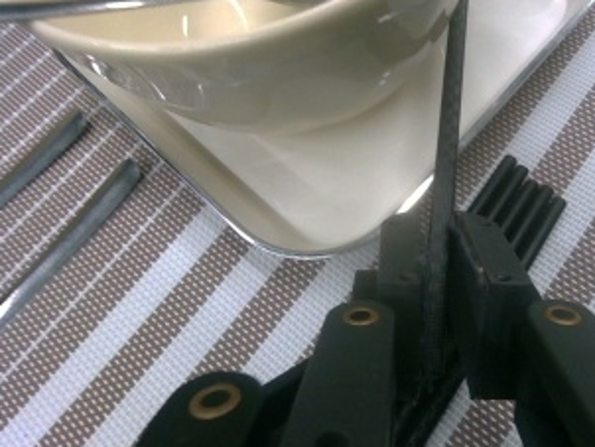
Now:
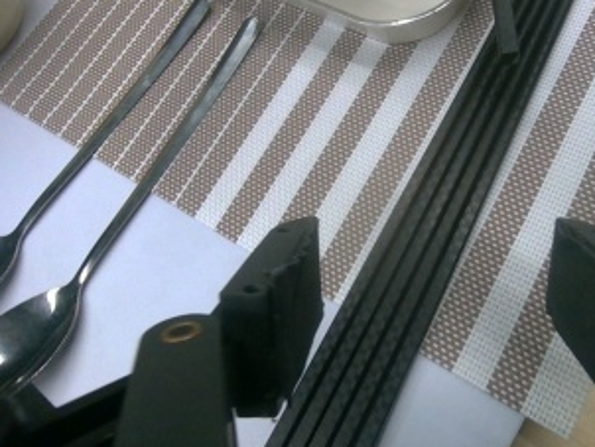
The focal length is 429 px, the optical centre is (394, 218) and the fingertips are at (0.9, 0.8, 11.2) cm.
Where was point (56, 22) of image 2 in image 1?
out of view
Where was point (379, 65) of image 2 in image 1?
[276, 275]
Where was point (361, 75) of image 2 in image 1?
[253, 280]
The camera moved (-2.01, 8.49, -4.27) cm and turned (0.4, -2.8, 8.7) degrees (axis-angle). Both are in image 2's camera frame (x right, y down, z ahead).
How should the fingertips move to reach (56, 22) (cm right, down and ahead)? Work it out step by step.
Match in image 1: out of view, so can't triangulate
Depth by eye ≈ 22.1 cm
Right of the camera ≈ -17.6 cm
Down from the camera ≈ -10.2 cm
Offset = (right, down, depth) − fingertips = (-17.6, -10.2, 22.1) − (0.9, 0.8, 11.2) = (-18.5, -11.0, 10.9) cm
Would the fingertips close on that exact spot? no
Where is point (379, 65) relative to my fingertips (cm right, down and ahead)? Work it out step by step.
Match in image 1: (276, 275)
Lens distortion: small
Without the rotation = (276, 275) rotated by (-0.4, 2.8, -8.7) degrees = (308, 293)
Shift in y = 293 − 65 = 228 px
Pixels from centre = 293 − 218 = 75 px
Depth = (focal length × move down − pixels from centre × move ahead) / shift = (429 × 8.49 − 75 × (-4.27)) / 228 = (3642.21 − (-320.25)) / 228 = 3962.46 / 228 = 17.4 cm
Right of the camera = (x − centre x) × depth / focal length = (379 − 394) × 17.4 / 429 = -0.6 cm
Down from the camera = (y − centre y) × depth / focal length = (65 − 218) × 17.4 / 429 = -6.2 cm
Offset = (right, down, depth) − fingertips = (-0.6, -6.2, 17.4) − (0.9, 0.8, 11.2) = (-1.5, -7.0, 6.2) cm
Would the fingertips close on that exact spot? no
